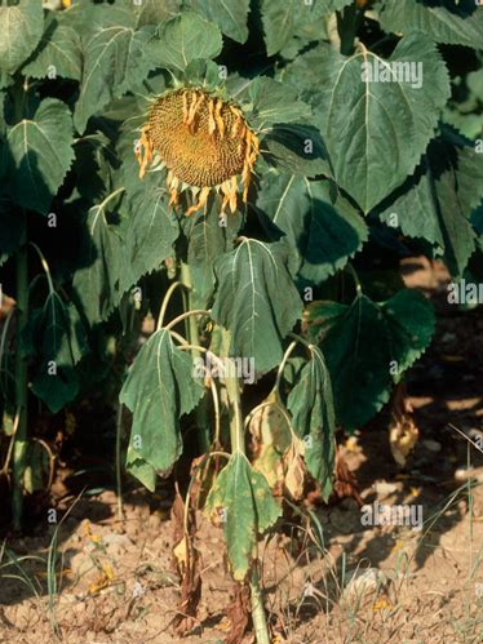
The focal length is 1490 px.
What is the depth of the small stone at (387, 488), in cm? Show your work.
Endpoints: (373, 489), (401, 489)
Real span ~ 10.4 cm
Span in pixels = 401 - 373 = 28 px
Distance = focal length * real span / span in pixels = 1490 * 10.4 / 28 = 553.4 cm
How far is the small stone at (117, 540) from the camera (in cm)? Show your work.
Endpoints: (102, 539), (131, 541)
Real span ~ 10.3 cm
Span in pixels = sqrt((131 - 102)**2 + (541 - 539)**2) = 29 px
Distance = focal length * real span / span in pixels = 1490 * 10.3 / 29 = 529.2 cm
